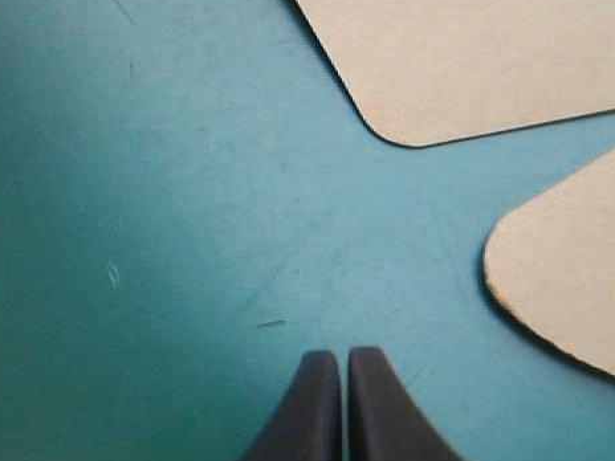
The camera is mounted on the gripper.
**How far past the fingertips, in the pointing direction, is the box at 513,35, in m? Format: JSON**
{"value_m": 0.137}

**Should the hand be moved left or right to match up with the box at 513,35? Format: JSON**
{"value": "right"}

